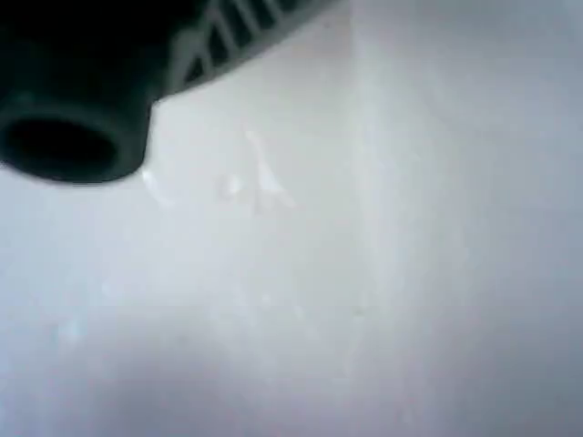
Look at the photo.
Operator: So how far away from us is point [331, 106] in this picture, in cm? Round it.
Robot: 17 cm
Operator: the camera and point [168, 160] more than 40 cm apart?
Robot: no
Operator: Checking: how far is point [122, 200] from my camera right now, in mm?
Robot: 189 mm
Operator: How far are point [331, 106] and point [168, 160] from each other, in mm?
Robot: 74 mm
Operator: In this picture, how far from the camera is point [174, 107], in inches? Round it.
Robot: 7 in
